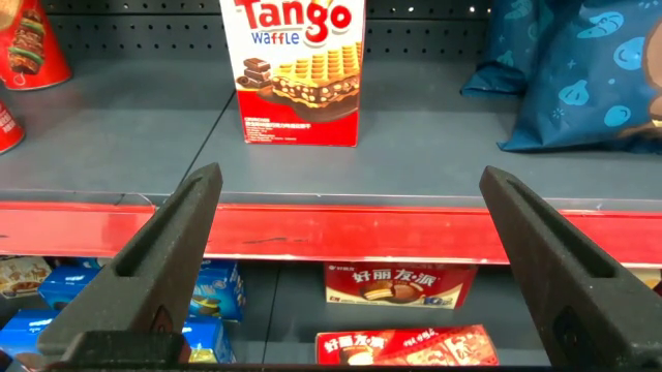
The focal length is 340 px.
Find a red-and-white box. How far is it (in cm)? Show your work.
Location: (295, 37)
Endpoints: (234, 72), (360, 72)
Size in the image = 360 − 234 = 126 px
True size ≈ 9.1 cm
Depth = focal length × true size ÷ size in the image = 340 × 9.1 ÷ 126 = 24.6 cm
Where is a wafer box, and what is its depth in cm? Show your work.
Location: (373, 283)
Endpoints: (325, 281), (470, 287)
Size in the image = √((470 − 325)² + (287 − 281)²) = 145 px
True size ≈ 25.4 cm
Depth = focal length × true size ÷ size in the image = 340 × 25.4 ÷ 145 = 59.6 cm
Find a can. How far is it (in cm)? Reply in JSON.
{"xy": [35, 68], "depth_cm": 36.8}
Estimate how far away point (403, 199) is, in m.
0.244
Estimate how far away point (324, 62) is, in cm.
24.0
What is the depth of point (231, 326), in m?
0.588
